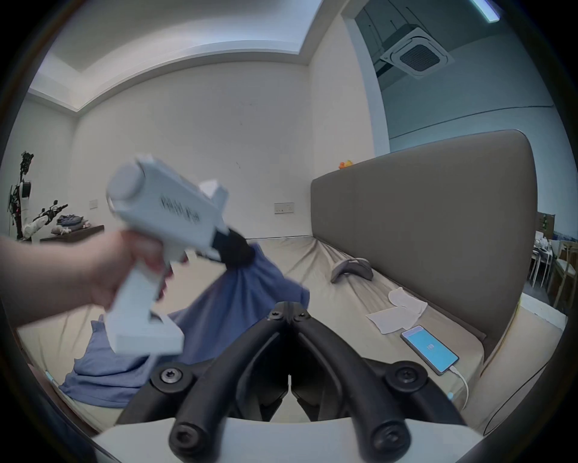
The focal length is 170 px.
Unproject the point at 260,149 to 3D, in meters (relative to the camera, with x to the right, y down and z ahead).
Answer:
(-0.246, -0.707, 1.358)

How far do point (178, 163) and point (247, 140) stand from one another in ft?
2.11

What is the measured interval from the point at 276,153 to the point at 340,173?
71.3cm

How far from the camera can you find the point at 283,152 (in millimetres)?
1400

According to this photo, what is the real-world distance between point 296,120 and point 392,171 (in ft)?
3.97

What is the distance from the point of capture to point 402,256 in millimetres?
511

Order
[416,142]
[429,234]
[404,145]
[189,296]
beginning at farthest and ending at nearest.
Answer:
[404,145] > [416,142] > [189,296] > [429,234]

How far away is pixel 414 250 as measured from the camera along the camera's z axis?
45.7 centimetres

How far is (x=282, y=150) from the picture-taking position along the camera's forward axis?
1395 mm

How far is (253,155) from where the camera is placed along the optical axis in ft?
4.45

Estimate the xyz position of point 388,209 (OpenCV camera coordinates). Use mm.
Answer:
(373, -84, 568)

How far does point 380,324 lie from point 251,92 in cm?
186.7

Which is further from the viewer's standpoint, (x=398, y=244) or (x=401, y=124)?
(x=401, y=124)

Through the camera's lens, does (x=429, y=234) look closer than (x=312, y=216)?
Yes

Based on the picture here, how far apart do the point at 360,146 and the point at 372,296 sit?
73.6 centimetres

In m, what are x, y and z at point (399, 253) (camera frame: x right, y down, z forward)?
(0.394, 0.079, 0.527)

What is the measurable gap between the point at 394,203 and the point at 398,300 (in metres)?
0.33

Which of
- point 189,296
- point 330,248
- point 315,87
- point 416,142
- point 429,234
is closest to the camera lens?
point 429,234

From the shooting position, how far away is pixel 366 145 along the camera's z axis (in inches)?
28.90

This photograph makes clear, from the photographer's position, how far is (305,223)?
1547 mm

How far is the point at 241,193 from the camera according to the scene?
139.1cm

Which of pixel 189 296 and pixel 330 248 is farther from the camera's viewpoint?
pixel 330 248

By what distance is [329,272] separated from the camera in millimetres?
721
